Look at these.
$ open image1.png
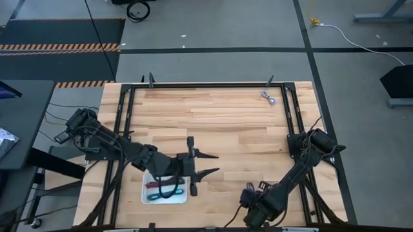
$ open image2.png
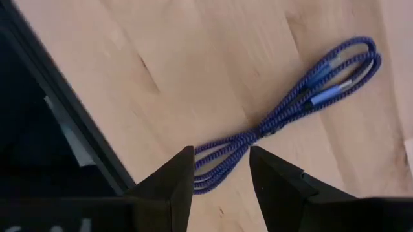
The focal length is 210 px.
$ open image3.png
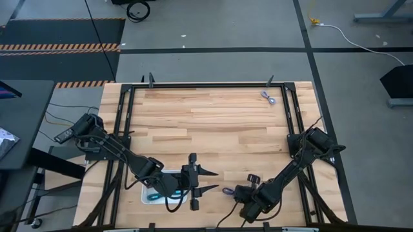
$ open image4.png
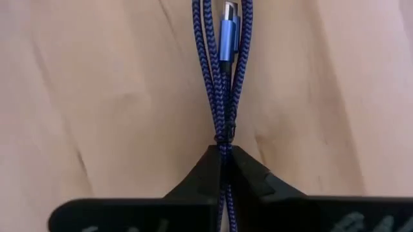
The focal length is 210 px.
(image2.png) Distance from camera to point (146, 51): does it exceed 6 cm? yes
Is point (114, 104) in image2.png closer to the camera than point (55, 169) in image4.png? no
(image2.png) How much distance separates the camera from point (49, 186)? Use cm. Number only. 17.3
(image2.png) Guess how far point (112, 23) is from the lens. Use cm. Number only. 13.2
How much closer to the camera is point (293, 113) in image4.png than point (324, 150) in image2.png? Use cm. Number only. 3.5
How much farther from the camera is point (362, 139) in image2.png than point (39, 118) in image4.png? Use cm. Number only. 3.2
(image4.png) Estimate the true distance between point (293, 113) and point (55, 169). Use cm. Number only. 13.0
